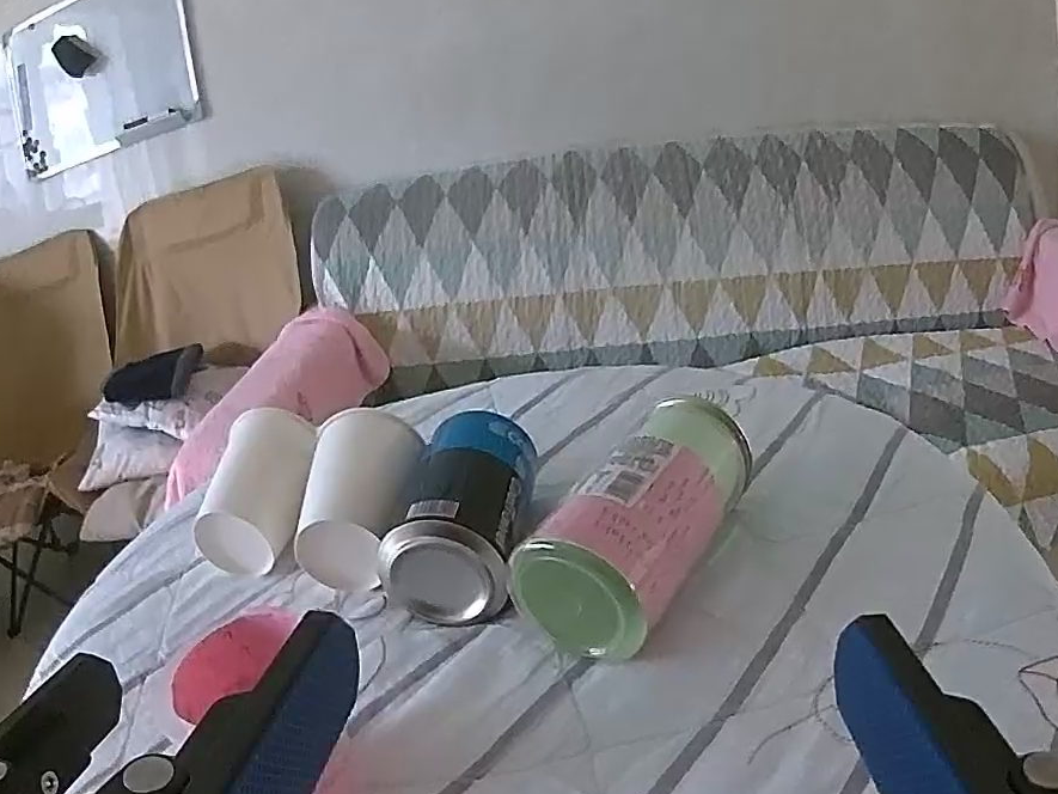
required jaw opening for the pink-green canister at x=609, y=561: 6.0 centimetres
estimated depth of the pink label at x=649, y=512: 30.5 centimetres
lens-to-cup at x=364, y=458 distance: 38.1 centimetres
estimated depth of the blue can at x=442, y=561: 32.0 centimetres
